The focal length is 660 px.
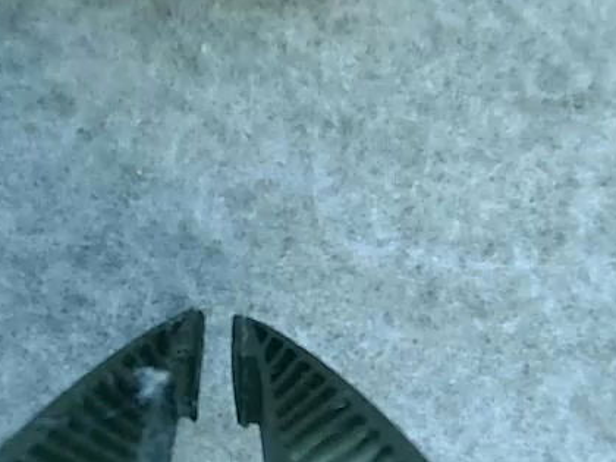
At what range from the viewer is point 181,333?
0.372 ft

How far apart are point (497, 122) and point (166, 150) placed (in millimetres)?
71

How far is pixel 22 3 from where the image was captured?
0.13m

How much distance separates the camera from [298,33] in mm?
139

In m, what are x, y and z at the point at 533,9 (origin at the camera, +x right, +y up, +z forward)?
(0.050, 0.049, 0.149)

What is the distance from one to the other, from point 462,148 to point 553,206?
0.02m

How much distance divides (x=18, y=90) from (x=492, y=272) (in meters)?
0.10

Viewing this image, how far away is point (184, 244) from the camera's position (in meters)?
0.13

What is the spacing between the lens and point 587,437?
14.5cm

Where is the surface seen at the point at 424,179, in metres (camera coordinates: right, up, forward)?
(0.025, 0.011, 0.142)

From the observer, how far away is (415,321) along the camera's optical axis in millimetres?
140

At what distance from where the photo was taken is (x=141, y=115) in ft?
0.43

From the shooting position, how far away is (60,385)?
12.7cm

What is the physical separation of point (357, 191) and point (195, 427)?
5.8 cm

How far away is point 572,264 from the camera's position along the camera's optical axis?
0.15m

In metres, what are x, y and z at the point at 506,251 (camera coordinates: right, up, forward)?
(0.042, -0.004, 0.145)

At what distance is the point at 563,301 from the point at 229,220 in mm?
73
